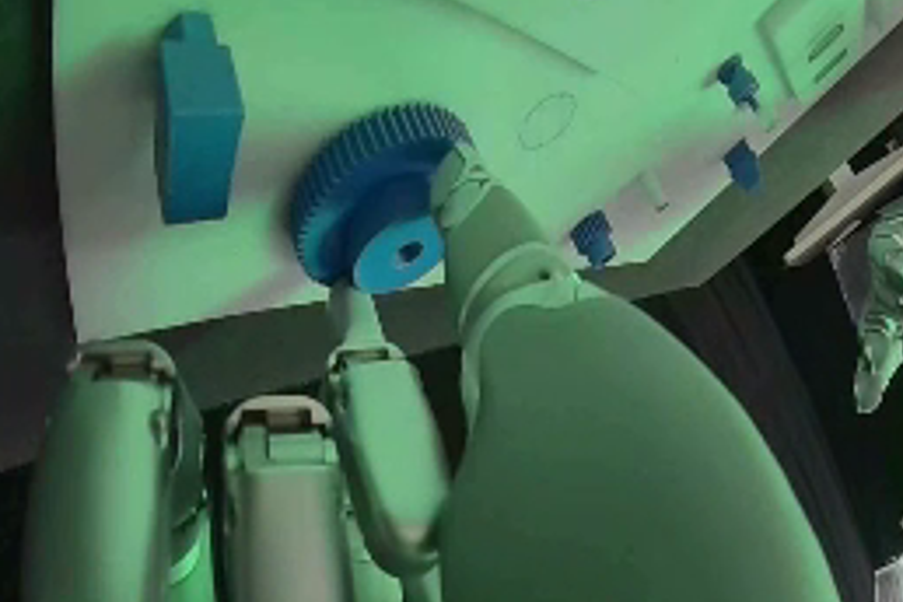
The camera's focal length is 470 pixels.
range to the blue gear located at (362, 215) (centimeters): 12.0
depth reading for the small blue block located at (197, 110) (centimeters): 5.8
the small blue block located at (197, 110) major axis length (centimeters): 3.0
